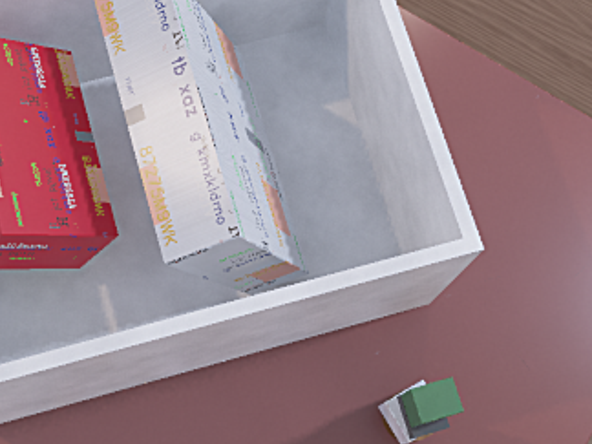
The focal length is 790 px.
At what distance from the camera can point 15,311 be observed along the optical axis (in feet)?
2.24

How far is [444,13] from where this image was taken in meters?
1.61

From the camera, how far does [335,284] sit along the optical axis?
21.03 inches

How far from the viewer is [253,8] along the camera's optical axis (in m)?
0.73

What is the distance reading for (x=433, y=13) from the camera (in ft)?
5.30

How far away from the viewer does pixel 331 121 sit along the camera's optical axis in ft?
2.48

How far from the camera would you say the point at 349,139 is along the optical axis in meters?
0.75

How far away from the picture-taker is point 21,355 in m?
0.67

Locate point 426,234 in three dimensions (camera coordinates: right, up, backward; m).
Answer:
(0.103, -0.011, -0.630)

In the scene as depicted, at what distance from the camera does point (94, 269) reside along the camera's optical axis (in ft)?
2.29
